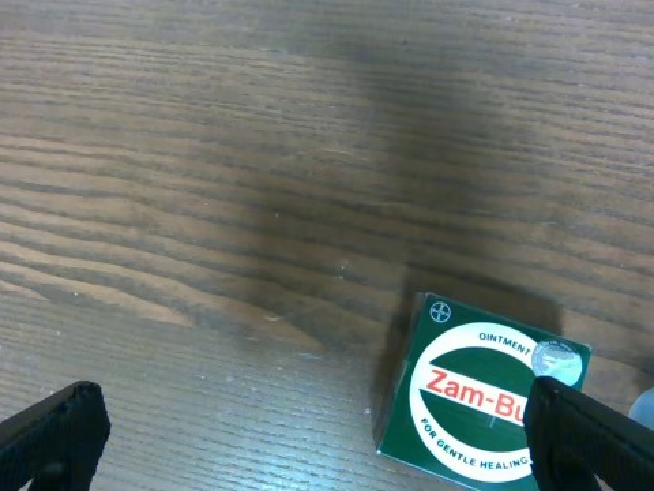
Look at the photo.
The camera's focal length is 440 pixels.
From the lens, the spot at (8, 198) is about 219 millimetres away.
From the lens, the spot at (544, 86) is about 215 millimetres away.
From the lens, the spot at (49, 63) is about 234 millimetres away.
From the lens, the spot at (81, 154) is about 222 millimetres away.
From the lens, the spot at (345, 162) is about 213 millimetres away.
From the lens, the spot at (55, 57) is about 235 millimetres away.
